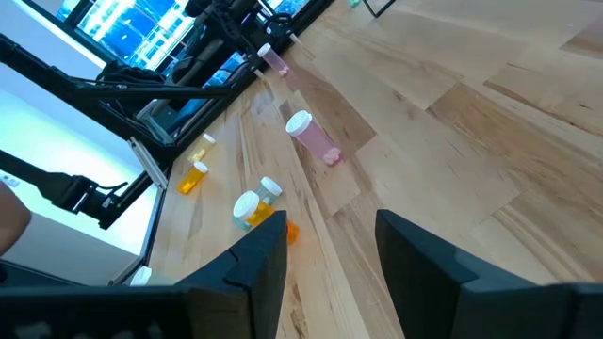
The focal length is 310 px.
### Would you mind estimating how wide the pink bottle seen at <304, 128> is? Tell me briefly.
Probably around 2.3 cm.

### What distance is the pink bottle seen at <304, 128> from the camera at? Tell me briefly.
28.4 cm.

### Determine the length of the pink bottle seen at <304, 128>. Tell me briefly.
Maybe 6.8 cm.

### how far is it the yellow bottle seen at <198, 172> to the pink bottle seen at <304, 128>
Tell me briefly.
roughly 33.1 cm

